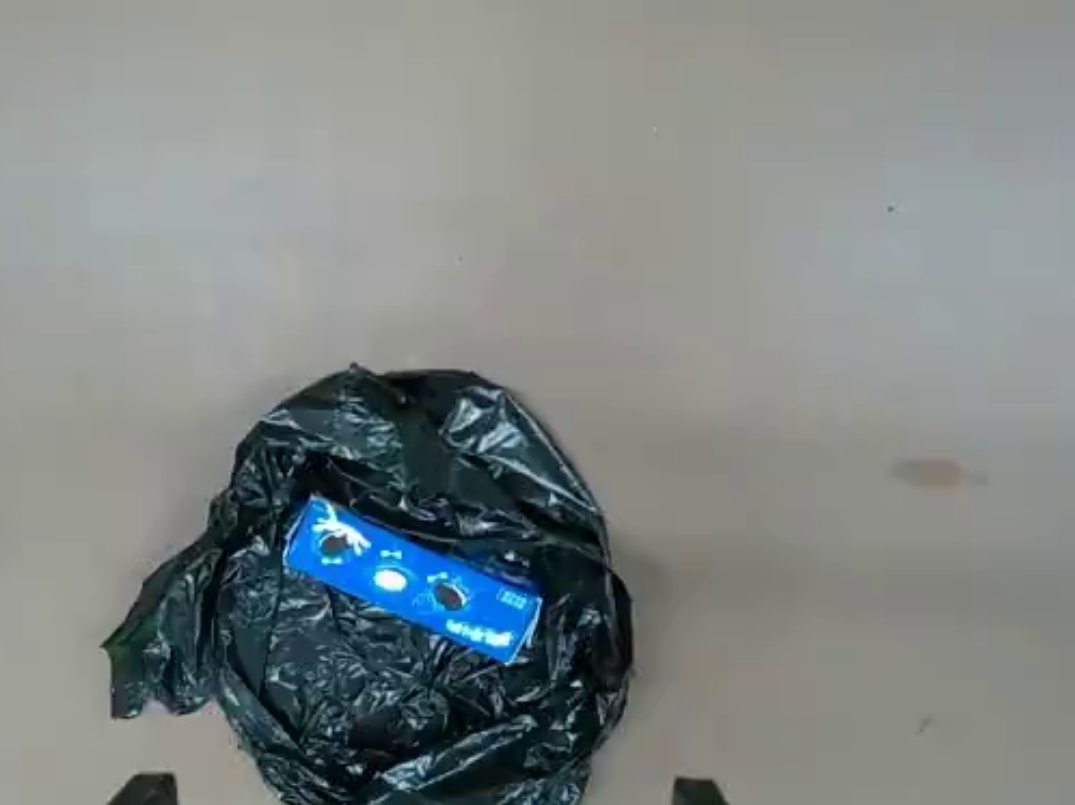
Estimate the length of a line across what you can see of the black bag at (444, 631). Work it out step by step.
Real span: about 33.2 cm
Edges: (217, 497), (609, 729)
Span in the image = sqrt((609 - 217)^2 + (729 - 497)^2) = 456 px
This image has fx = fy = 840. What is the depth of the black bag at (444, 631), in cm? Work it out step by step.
Distance = focal length * real span / span in the image = 840 * 33.2 / 456 = 61.2 cm
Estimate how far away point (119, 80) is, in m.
0.563
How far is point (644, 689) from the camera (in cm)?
66.5
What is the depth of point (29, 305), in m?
0.599
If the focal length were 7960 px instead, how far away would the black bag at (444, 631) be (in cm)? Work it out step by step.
Distance = focal length * real span / span in the image = 7960 * 33.2 / 456 = 579.5 cm
